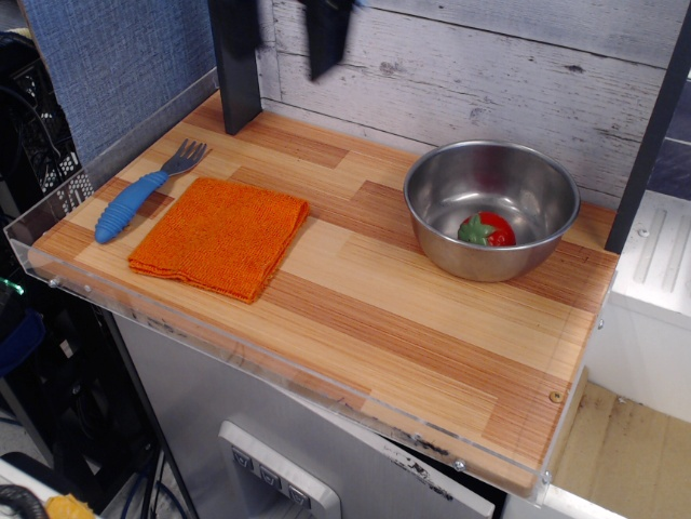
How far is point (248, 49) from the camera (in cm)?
37.2
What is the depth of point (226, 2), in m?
0.345
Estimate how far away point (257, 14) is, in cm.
36.8
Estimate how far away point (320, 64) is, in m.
0.332
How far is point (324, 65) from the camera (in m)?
0.332
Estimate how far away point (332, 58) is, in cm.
34.3
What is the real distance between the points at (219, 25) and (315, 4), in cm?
7.1
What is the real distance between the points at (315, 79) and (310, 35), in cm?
2.4
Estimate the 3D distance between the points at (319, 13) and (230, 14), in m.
0.064
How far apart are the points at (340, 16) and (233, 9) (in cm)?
6.7
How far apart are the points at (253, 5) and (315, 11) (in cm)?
6.6
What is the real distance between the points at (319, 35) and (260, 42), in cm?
7.0
